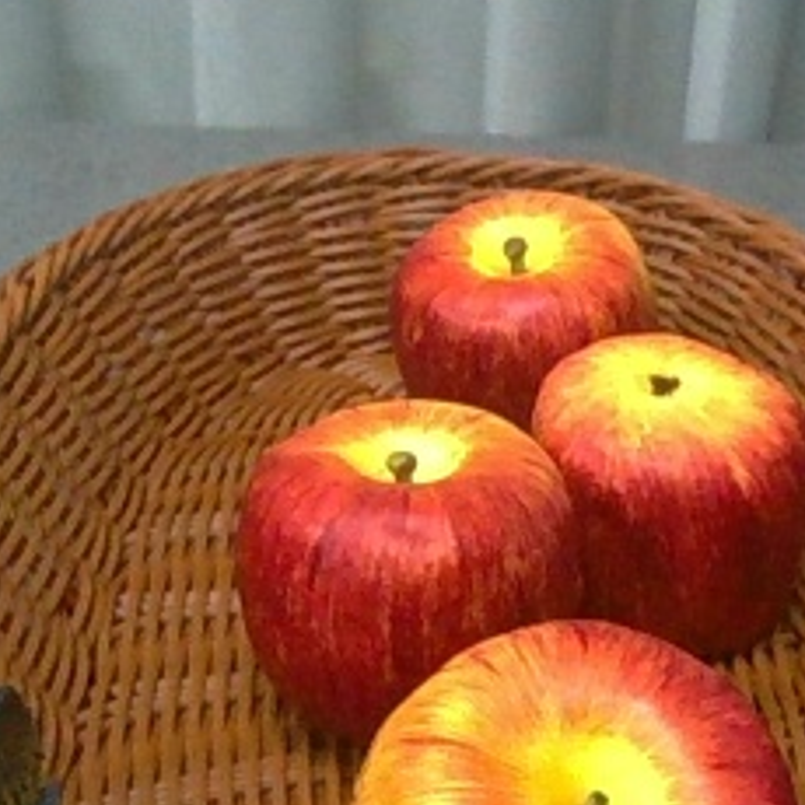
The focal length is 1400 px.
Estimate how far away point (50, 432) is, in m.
0.348
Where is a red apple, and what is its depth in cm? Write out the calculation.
Pixel: (407, 526)
Edge pixels: (249, 635), (545, 454)
Span in the image = √((545 − 249)² + (635 − 454)²) = 347 px
True span ≈ 6.9 cm
Distance from the camera = focal length × true span / span in the image = 1400 × 6.9 / 347 = 27.8 cm
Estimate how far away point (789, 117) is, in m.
0.705
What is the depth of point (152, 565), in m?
0.348
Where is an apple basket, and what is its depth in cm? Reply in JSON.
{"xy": [33, 537], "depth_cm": 32.2}
